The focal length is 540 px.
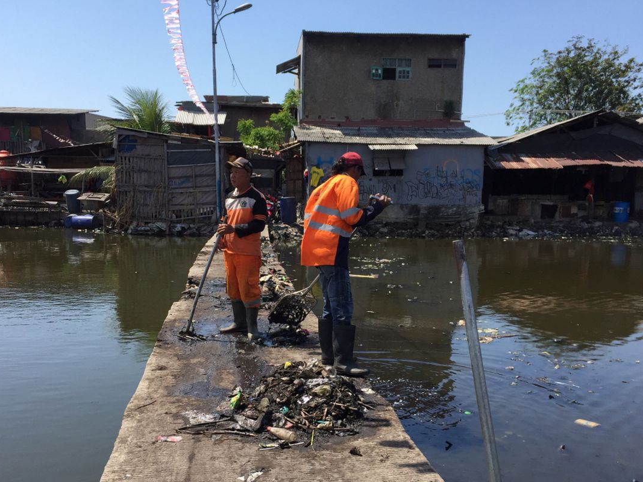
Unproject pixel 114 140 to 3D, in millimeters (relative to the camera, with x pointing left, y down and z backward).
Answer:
(6454, -3143, -16490)

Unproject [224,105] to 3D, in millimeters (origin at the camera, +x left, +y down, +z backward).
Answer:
(4568, -6365, -25059)

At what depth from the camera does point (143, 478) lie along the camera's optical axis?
100 inches

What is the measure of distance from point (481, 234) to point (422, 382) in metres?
13.0

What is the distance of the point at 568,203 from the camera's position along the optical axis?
18.7m

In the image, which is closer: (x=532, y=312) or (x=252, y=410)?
(x=252, y=410)

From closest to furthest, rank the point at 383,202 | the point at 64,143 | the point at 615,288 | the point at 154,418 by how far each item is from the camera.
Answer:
the point at 154,418 < the point at 383,202 < the point at 615,288 < the point at 64,143

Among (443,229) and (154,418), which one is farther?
(443,229)

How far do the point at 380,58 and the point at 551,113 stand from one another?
12.7 meters

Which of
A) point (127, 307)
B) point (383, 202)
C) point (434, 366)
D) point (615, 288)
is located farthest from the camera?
point (615, 288)

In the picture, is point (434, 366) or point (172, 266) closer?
point (434, 366)

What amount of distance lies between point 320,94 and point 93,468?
54.2 ft

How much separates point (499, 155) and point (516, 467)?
52.2 feet

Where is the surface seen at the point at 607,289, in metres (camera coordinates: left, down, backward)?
(-4.92, 0.83, -9.35)

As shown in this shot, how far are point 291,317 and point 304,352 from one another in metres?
0.63

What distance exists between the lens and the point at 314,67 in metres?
18.3

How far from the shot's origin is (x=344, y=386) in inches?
136

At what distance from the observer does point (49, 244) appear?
1366 cm

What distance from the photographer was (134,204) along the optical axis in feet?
54.2

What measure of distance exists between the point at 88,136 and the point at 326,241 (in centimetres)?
2627

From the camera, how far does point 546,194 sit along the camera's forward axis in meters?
20.0

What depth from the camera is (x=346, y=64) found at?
18451 mm

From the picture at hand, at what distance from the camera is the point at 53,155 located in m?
19.4
